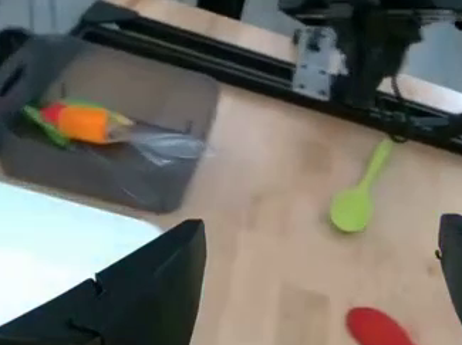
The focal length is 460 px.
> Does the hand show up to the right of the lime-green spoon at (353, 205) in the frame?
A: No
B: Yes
A
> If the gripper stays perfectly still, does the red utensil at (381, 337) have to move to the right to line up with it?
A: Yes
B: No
B
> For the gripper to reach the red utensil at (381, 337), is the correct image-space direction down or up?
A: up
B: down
B
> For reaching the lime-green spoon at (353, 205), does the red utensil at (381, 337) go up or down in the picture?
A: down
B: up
B
